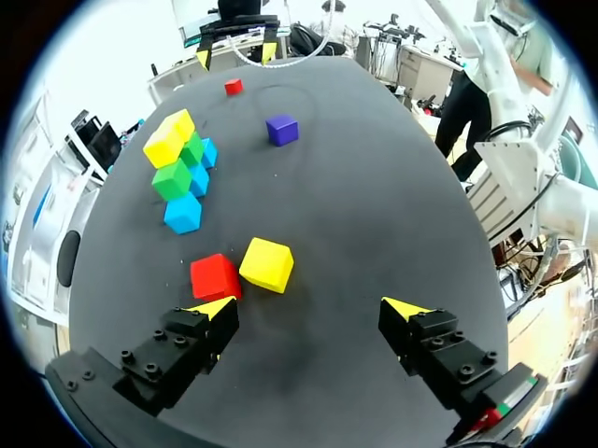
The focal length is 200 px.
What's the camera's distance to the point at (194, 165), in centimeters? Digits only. 19.0
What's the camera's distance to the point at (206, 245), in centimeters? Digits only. 18.0
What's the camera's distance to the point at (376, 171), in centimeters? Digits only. 21.6
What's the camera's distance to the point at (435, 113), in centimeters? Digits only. 132.3
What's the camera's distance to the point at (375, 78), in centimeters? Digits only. 38.4
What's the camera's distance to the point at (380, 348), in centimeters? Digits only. 12.9
